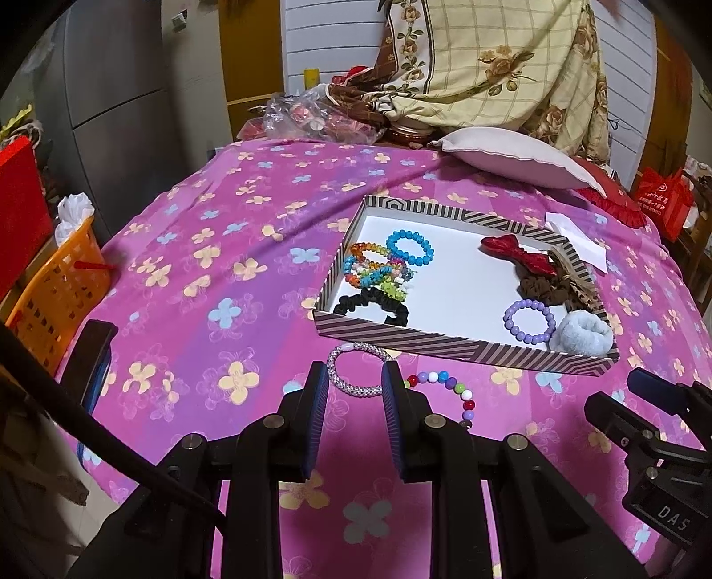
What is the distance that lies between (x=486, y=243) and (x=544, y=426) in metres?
0.243

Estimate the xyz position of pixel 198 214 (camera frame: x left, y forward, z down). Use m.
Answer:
(0.302, 0.442, -0.162)

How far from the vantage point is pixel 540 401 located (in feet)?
0.676

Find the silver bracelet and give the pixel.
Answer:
(356, 370)

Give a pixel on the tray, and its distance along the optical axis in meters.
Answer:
(462,345), 0.220 meters

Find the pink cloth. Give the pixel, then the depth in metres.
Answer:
[200, 285], 0.296 metres

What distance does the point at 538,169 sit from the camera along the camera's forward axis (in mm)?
452

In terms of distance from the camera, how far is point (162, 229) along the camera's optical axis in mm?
418

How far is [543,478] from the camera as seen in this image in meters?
0.048

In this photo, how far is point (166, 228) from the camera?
416mm

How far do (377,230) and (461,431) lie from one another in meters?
0.340

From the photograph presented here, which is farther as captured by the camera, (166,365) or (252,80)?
(252,80)

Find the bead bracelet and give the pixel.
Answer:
[449, 392]

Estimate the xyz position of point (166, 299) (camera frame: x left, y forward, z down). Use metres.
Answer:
(0.241, 0.287, 0.001)

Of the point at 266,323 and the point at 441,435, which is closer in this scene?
the point at 441,435

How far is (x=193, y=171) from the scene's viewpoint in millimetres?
1359

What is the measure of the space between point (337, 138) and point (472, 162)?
47.1 centimetres

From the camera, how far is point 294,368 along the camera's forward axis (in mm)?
239

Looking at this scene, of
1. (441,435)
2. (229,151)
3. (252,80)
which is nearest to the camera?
(441,435)

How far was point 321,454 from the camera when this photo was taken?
0.186 meters

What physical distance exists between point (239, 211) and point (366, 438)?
0.420 meters
